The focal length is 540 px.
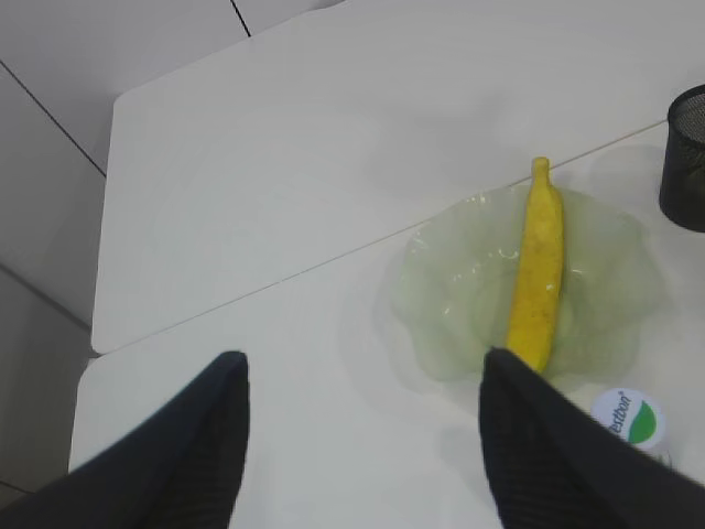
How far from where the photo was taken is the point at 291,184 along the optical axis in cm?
71.3

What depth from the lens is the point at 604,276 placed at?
0.473 metres

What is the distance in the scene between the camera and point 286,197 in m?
0.700

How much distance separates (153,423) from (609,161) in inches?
23.08

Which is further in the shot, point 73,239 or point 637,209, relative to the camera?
point 73,239

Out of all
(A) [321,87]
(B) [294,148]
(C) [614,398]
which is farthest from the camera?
(A) [321,87]

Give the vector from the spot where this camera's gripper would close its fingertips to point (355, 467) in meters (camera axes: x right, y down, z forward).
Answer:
(-0.001, 0.153, 0.335)

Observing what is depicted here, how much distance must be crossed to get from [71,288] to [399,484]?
116.0cm

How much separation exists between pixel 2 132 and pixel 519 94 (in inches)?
36.44

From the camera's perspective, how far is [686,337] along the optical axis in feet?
1.440

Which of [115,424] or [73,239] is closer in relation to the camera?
[115,424]

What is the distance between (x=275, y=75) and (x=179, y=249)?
0.364m

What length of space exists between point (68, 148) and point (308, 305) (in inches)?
29.98

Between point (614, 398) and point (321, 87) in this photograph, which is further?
point (321, 87)

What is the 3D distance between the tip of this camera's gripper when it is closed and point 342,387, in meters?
0.397

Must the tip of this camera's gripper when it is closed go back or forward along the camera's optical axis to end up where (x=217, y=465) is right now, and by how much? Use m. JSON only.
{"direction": "back", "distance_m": 0.024}

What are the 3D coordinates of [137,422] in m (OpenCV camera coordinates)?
(-0.219, 0.178, 0.553)

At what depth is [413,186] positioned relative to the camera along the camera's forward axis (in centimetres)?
64.2

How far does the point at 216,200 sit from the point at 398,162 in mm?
256

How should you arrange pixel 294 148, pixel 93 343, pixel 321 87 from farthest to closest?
pixel 321 87 > pixel 294 148 > pixel 93 343

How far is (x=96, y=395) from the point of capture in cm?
59.2

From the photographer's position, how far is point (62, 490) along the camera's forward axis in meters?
0.069

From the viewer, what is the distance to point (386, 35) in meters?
0.871

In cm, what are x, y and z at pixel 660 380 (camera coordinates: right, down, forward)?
(23.9, 10.4, 42.5)

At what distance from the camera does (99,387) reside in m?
0.598

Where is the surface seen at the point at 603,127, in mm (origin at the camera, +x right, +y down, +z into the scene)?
(279, -133, 609)

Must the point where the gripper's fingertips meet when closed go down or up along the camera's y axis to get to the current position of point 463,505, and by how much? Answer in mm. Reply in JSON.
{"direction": "down", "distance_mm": 163}
